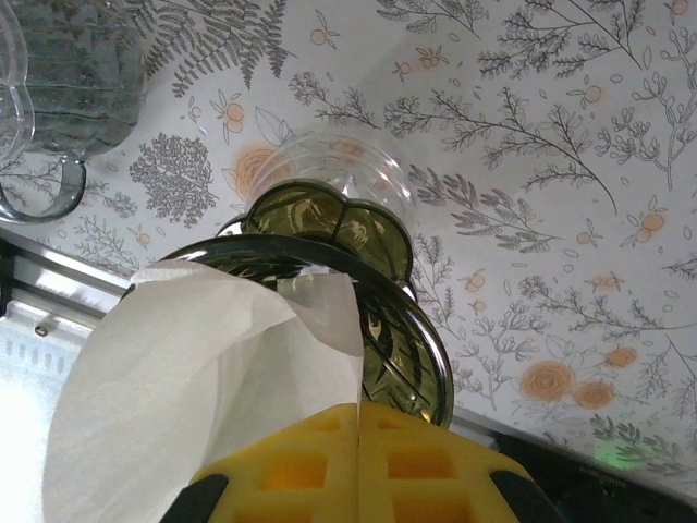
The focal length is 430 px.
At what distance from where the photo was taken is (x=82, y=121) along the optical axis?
221mm

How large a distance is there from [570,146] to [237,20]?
0.208 m

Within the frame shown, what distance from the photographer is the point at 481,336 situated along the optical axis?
31.6cm

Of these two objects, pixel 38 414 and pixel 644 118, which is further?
pixel 38 414

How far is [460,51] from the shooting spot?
0.238 meters

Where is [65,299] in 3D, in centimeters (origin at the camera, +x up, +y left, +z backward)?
(-3.0, 22.4, -33.0)

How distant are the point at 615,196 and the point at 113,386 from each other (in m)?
0.286

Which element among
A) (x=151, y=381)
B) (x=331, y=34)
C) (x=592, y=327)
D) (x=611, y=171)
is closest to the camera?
(x=151, y=381)

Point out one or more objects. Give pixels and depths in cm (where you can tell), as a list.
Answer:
- coffee filter (207, 360): 10.2 cm
- dripper (412, 351)

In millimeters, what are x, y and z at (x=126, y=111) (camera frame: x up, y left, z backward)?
(86, 129, -242)

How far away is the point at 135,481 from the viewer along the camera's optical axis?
10.6 cm

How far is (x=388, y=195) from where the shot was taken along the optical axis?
0.892ft

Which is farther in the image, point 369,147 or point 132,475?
point 369,147

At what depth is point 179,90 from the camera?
0.257 meters

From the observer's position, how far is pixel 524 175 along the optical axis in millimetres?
264

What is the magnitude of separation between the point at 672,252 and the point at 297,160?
0.830 feet

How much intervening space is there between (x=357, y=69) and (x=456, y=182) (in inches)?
3.59

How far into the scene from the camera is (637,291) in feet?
0.957
